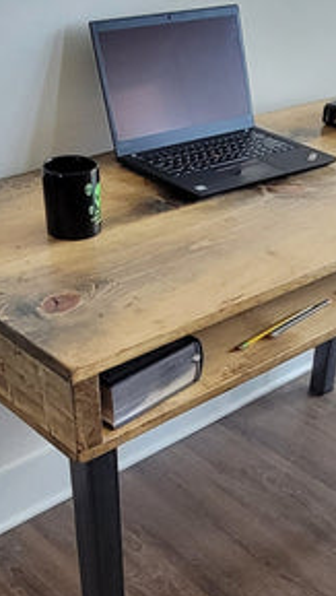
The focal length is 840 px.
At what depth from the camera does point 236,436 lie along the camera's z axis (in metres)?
2.00

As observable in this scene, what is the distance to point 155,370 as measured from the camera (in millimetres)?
1047

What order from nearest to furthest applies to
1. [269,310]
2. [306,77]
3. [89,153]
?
[269,310] < [89,153] < [306,77]

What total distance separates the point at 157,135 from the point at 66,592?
0.84 m

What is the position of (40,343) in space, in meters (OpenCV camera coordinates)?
(-0.14, 0.05, 0.96)

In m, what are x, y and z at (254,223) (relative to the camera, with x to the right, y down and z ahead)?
(0.13, -0.10, 1.27)

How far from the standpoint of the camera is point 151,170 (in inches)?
55.8

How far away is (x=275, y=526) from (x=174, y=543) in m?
0.22

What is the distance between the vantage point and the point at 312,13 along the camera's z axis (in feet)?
6.12

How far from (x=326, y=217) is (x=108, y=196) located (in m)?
0.34

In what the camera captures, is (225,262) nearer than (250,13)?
Yes

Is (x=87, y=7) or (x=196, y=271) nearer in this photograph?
(x=196, y=271)

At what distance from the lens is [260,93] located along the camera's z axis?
6.01 ft

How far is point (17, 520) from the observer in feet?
5.62

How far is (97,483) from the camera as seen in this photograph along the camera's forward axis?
42.3 inches

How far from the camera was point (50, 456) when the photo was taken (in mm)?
1709

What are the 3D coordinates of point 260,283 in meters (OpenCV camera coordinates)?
(0.12, -0.02, 1.11)

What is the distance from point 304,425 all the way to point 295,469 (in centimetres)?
18

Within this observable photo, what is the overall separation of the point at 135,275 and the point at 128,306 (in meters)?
0.08

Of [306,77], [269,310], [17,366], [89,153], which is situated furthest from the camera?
[306,77]

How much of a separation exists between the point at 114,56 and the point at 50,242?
0.41 m

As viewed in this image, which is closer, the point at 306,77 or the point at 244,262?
the point at 244,262

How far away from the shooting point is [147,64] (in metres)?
1.50
